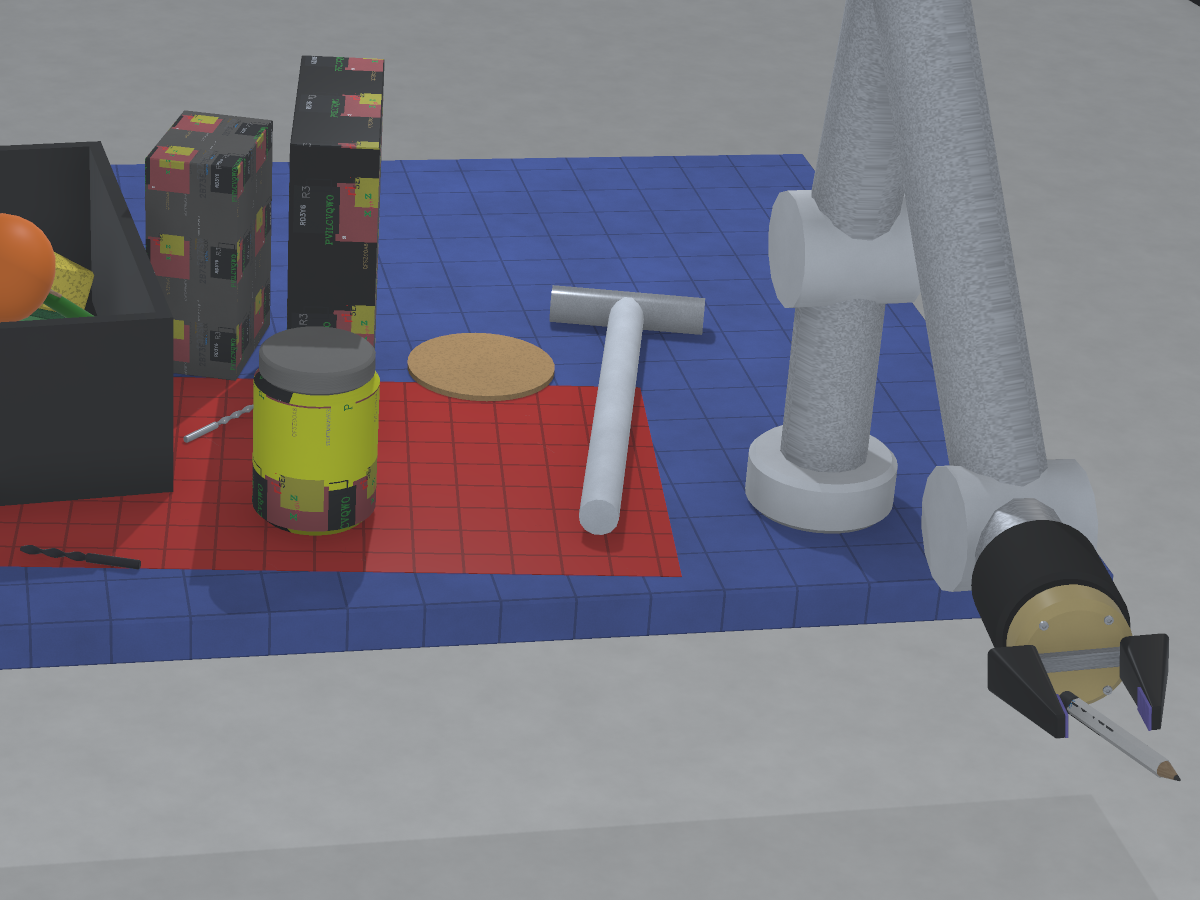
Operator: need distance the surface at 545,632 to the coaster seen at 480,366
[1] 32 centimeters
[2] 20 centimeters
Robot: 1
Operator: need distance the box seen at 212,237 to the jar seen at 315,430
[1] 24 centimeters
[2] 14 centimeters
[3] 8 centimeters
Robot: 1
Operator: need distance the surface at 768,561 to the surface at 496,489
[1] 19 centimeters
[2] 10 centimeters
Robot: 1
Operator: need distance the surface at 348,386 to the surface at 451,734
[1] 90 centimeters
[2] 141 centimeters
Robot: 2
